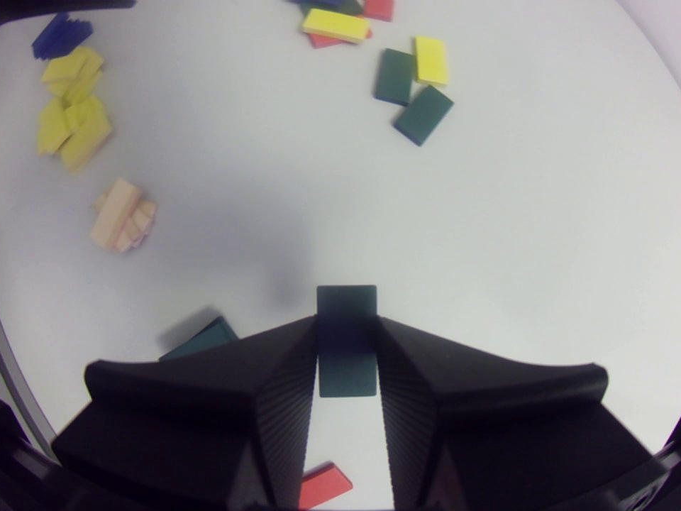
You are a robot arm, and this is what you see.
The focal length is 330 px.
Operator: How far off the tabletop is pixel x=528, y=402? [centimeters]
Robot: 13 cm
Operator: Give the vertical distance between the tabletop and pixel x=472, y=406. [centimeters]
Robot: 13 cm
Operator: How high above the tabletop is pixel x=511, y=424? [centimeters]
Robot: 13 cm
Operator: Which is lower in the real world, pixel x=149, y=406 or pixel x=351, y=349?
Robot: Pixel x=351, y=349
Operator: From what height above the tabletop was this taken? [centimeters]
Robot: 18 cm
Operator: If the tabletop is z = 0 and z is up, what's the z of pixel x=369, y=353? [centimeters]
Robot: 5 cm
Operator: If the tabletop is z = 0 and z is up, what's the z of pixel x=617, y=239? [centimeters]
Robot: 0 cm
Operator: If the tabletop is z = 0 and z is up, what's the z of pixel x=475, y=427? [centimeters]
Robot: 13 cm
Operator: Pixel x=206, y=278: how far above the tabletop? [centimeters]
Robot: 0 cm
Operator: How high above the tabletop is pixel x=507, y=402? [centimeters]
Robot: 13 cm
